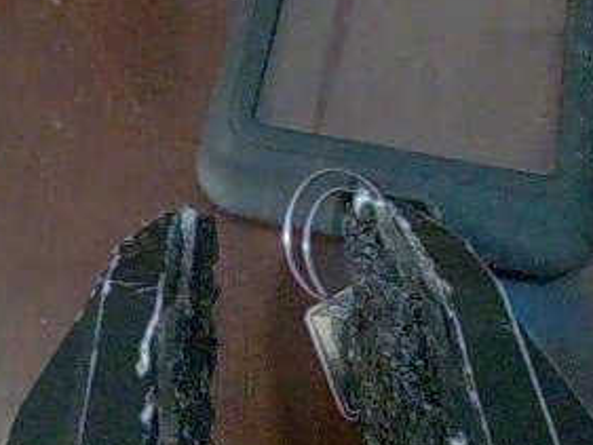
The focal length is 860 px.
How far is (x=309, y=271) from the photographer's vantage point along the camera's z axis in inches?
5.44

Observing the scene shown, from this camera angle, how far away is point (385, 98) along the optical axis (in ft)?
0.475

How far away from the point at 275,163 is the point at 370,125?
1.7 centimetres

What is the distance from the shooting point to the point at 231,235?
5.52 inches

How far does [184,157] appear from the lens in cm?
14.4

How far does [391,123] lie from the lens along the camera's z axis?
0.470 ft

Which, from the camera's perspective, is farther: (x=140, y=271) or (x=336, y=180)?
(x=336, y=180)

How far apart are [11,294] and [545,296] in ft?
0.273

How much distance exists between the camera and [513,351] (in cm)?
8.0

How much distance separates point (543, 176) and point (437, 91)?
21mm

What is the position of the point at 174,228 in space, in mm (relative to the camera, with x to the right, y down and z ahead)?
(-14, 1, 95)

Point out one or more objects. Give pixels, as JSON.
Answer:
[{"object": "keys", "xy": [330, 262]}]

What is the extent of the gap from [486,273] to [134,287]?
0.035 meters

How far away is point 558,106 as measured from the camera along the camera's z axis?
0.481 feet

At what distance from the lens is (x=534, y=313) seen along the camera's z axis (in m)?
0.139

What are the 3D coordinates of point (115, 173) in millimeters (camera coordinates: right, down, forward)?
(-30, -8, 141)

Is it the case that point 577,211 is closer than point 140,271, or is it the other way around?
point 140,271

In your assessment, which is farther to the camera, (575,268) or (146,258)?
(575,268)
